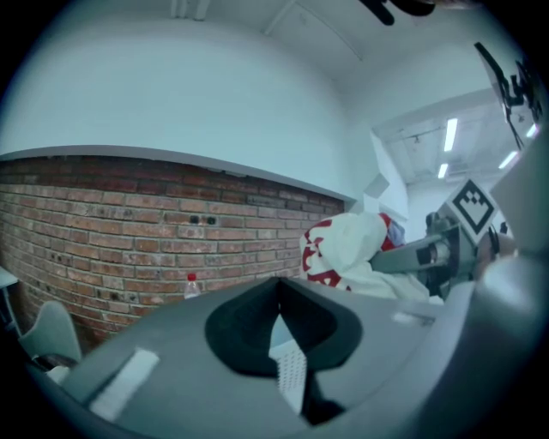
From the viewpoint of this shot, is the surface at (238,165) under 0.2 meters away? No
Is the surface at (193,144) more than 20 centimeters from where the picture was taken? Yes
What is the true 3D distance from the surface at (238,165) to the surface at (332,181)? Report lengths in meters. Estimated: 0.616 meters.
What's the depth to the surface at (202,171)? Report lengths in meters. Somewhere near 0.522 meters.
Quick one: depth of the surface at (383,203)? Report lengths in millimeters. Roughly 1429 millimeters.
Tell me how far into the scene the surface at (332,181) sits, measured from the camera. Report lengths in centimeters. 81.1 centimeters.
